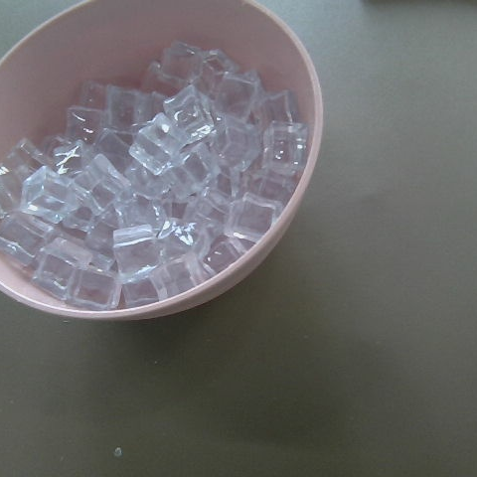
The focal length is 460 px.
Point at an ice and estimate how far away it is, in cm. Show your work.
Position in the image: (21, 236)
Endpoints: (0, 223), (40, 247)
Span in the image = √((40 − 0)² + (247 − 223)²) = 47 px
True span ≈ 2.6 cm
Distance = focal length × true span ÷ span in the image = 460 × 2.6 ÷ 47 = 25.4 cm
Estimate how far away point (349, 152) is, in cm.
30.9
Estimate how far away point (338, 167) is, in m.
0.307
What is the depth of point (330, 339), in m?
0.272
